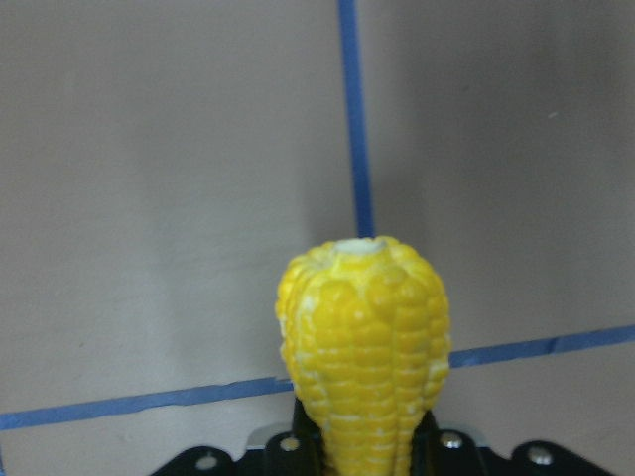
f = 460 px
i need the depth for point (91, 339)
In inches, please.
It's 10.7 in away.

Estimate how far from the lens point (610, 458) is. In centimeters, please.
Point (610, 458) sits about 28.2 cm away.

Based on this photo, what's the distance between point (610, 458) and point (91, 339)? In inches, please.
12.7 in or so.

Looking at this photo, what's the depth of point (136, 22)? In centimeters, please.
It's about 25.3 cm away.

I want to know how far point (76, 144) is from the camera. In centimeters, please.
Looks like 26.0 cm.

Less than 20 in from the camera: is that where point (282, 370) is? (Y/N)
Y.

